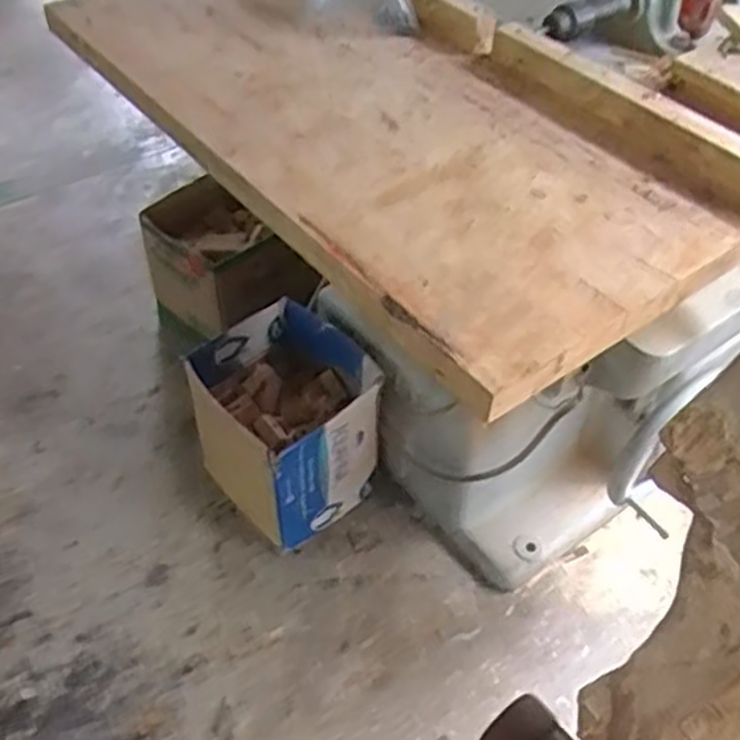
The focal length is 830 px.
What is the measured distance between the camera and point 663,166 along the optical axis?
0.937m

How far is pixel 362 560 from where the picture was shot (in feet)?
5.009

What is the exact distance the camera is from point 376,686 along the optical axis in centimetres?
137.0

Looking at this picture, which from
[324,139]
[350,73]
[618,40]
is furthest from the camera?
[618,40]

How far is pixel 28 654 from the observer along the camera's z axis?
1.367 meters

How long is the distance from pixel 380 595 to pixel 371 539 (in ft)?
0.376

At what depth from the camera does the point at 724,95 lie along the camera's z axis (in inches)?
43.78

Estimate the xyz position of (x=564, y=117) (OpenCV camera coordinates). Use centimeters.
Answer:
(24.5, -31.8, 104.5)

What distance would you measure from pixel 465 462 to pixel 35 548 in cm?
78.7

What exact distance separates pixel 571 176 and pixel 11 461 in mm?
1214

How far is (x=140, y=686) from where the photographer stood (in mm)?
1345

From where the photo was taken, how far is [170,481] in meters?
1.625

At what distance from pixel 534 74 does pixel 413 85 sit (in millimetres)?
157

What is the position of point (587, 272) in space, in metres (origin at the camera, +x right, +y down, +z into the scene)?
(0.217, -0.098, 0.831)

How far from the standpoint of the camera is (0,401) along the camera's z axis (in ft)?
5.682

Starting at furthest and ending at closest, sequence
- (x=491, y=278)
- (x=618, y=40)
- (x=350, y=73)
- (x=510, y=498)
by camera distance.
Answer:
(x=510, y=498)
(x=618, y=40)
(x=350, y=73)
(x=491, y=278)

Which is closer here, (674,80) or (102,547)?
(674,80)

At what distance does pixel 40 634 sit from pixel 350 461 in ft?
1.932

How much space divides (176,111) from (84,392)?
2.858 feet

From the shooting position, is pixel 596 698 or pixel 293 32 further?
pixel 293 32

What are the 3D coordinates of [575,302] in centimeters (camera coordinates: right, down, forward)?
(19.6, -6.4, 79.4)

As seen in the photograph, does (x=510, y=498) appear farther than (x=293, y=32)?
Yes

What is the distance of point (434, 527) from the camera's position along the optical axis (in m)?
1.573
